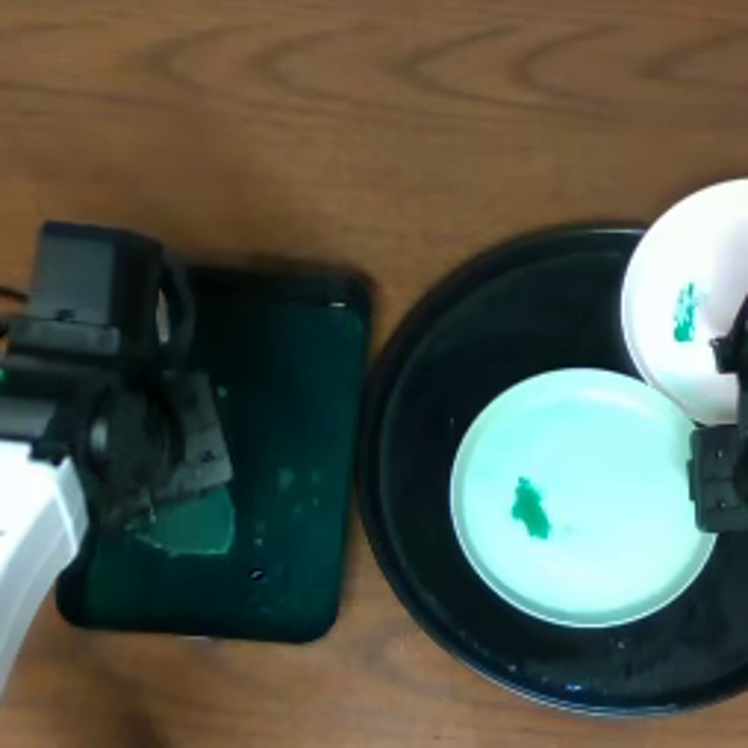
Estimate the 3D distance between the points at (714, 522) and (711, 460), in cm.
3.8
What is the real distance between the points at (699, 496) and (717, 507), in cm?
1.3
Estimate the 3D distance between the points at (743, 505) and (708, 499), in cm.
2.3
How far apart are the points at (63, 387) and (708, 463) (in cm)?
42.1
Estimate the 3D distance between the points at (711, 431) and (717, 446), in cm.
1.0
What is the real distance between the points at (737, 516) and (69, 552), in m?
0.43
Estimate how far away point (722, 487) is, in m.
0.82
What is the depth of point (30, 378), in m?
0.56
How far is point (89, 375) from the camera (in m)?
0.56
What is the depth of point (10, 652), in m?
0.51
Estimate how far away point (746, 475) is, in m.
0.80
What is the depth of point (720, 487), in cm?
82.4
